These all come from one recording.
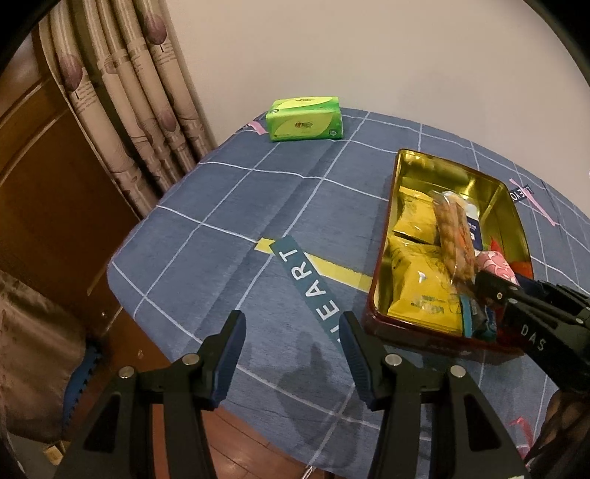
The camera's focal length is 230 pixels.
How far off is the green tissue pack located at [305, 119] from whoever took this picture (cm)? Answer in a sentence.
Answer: It's 36.2 centimetres away.
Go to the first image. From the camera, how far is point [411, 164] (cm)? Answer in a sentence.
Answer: The depth is 27.9 centimetres.
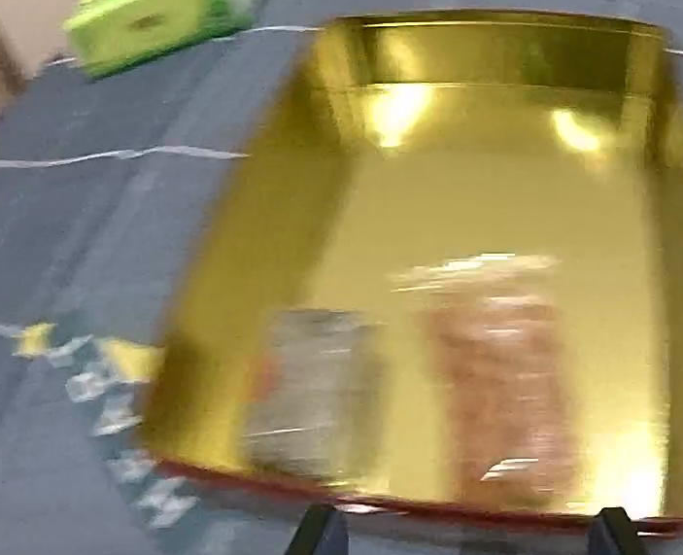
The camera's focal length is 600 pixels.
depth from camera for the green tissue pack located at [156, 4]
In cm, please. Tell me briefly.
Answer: Roughly 38.9 centimetres.
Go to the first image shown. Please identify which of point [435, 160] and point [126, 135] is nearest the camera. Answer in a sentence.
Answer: Point [435, 160] is nearer the lens.
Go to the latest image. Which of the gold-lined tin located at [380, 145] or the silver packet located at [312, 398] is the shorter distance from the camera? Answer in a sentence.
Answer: The silver packet is the nearer one.
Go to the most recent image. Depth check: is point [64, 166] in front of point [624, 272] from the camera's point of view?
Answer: Nope.
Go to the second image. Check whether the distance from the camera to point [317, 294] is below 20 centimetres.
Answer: Nope.
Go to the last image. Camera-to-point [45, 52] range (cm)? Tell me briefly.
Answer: Estimated at 76.8 centimetres.
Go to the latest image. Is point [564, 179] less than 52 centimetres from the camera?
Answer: Yep.
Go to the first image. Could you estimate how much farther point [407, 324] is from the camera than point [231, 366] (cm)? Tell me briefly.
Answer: 5.7 centimetres.
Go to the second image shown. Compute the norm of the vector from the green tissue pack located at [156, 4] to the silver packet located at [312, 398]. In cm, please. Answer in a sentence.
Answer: It comes to 33.3 centimetres.
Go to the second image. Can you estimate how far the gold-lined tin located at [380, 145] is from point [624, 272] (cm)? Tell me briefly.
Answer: Roughly 13.8 centimetres in a straight line.
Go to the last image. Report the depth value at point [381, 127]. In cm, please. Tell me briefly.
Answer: 30.8 centimetres or so.
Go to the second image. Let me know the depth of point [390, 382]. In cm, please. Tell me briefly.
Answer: Estimated at 22.3 centimetres.
